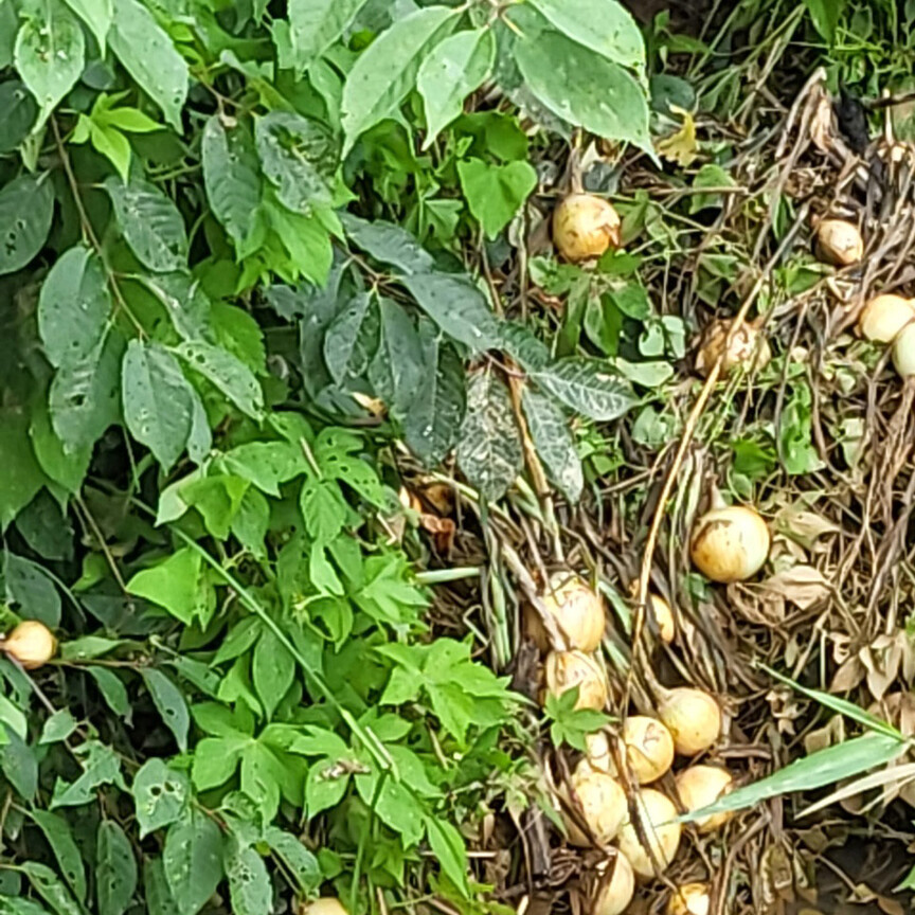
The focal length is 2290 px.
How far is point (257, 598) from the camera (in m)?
2.000
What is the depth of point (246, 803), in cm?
197.4
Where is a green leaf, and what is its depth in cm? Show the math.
Pixel: (581, 85)
Edge pixels: (515, 37), (649, 143)
Apparent size = √((649 − 515)² + (143 − 37)²) = 171 px
Actual size ≈ 11.0 cm
Distance from the camera = focal length × actual size ÷ apparent size = 2290 × 11.0 ÷ 171 = 147.3 cm
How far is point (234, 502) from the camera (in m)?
1.883
